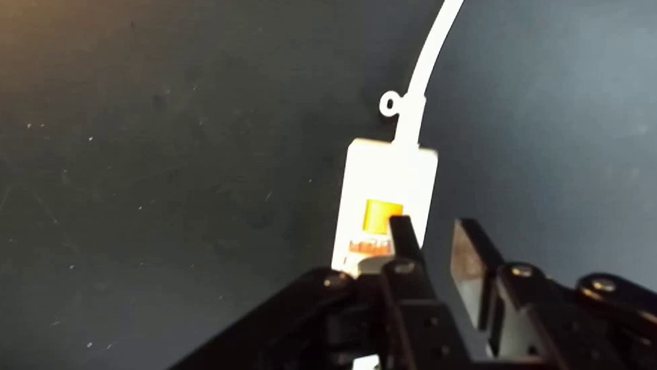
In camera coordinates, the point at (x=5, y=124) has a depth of 35.1 centimetres.
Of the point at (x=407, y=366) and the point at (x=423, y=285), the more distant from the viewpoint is the point at (x=423, y=285).
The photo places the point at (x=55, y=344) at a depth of 37.8 centimetres.
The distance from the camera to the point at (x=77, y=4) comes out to 32.6 centimetres.
